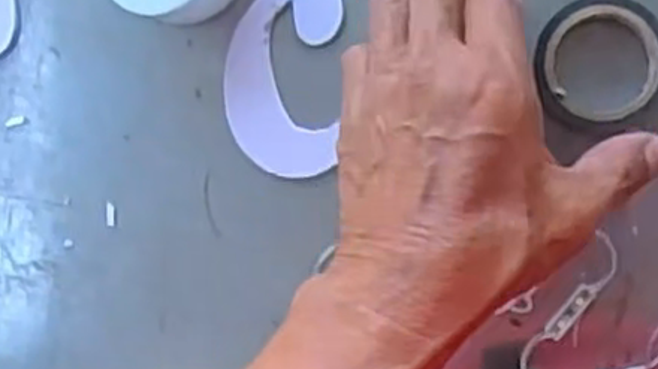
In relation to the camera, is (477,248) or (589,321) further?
(589,321)

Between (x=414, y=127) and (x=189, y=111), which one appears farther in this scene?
(x=189, y=111)

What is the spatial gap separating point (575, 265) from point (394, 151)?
0.13 metres

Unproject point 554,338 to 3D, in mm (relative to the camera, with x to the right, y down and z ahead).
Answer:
(97, 66, 445)

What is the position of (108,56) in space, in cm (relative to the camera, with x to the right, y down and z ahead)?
(-10.2, -5.9, 48.3)

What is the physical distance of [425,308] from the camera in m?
0.34

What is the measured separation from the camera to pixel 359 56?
407 mm

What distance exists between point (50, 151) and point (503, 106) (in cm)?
23.3

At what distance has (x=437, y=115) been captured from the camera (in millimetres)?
357

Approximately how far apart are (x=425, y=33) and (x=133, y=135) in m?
0.17

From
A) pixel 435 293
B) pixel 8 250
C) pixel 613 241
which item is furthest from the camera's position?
pixel 8 250

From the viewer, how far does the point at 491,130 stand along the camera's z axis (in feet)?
1.16

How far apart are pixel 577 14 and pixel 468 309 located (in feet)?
0.51

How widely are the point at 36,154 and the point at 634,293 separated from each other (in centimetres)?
27.8

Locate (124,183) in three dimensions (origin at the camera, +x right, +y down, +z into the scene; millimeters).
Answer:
(-94, -1, 483)

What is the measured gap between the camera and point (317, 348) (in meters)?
0.34

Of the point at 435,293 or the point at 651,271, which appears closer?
the point at 435,293

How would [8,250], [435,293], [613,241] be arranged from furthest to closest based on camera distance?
[8,250] → [613,241] → [435,293]

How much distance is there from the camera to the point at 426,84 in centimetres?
35.9

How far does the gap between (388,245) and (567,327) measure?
130mm

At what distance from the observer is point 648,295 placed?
44.1 centimetres

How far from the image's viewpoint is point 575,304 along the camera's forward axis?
17.51 inches

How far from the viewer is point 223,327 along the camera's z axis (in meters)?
0.47
